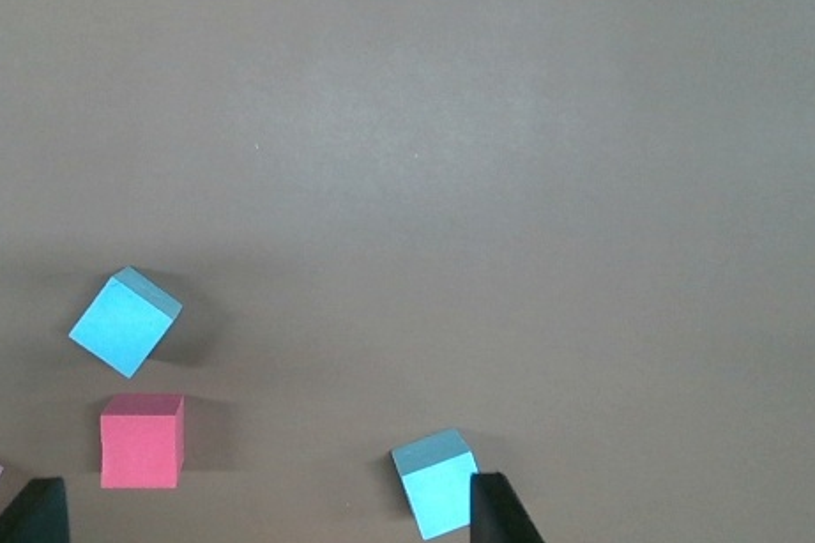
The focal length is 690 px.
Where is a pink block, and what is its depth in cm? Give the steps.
Pixel: (140, 425)
Opposite edges: (142, 395), (142, 487)
Span in the image = 487 - 395 = 92 px
True span ≈ 7.5 cm
Distance from the camera = focal length * true span / span in the image = 690 * 7.5 / 92 = 56.2 cm
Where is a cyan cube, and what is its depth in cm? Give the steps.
Pixel: (131, 312)
Opposite edges: (99, 357), (153, 285)
Span in the image = sqrt((153 - 99)^2 + (357 - 285)^2) = 90 px
True span ≈ 7.1 cm
Distance from the camera = focal length * true span / span in the image = 690 * 7.1 / 90 = 54.4 cm
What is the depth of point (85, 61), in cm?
57.4
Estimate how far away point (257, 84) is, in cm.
58.3
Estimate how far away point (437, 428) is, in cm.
61.3
